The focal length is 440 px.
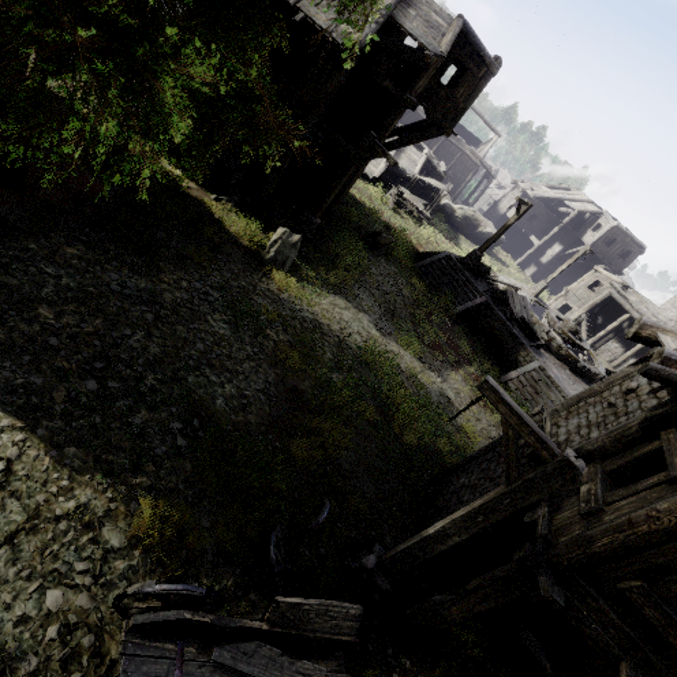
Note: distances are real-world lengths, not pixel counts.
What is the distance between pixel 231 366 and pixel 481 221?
121ft

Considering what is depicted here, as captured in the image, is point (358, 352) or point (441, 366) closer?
point (358, 352)

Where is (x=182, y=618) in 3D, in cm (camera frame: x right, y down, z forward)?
(-163, 287, 454)

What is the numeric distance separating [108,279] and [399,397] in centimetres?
848

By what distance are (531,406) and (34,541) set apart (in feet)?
66.7

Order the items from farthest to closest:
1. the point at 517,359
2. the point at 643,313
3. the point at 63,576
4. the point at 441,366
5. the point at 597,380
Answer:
the point at 643,313 → the point at 597,380 → the point at 517,359 → the point at 441,366 → the point at 63,576

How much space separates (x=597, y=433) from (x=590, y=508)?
2222 mm

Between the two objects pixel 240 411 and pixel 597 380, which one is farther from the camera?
pixel 597 380

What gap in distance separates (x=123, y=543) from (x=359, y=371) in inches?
335

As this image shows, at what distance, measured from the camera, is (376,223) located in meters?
26.8

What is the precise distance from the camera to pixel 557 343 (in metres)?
24.5

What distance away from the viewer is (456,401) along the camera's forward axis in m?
17.4

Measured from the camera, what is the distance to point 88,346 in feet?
24.8

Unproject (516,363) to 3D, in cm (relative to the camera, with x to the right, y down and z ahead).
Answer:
(880, 117, 2282)

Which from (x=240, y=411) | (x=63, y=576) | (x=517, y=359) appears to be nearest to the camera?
(x=63, y=576)

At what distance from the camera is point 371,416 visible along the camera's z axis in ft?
39.6

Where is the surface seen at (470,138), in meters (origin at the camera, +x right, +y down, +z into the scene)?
(15.52, -24.09, 52.56)

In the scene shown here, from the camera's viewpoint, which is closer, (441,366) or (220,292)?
(220,292)

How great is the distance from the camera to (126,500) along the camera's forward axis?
611 centimetres

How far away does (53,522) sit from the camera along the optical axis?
17.6ft

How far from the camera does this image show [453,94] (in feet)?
58.8

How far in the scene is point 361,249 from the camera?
21193 mm

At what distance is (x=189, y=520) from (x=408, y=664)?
14.3 feet
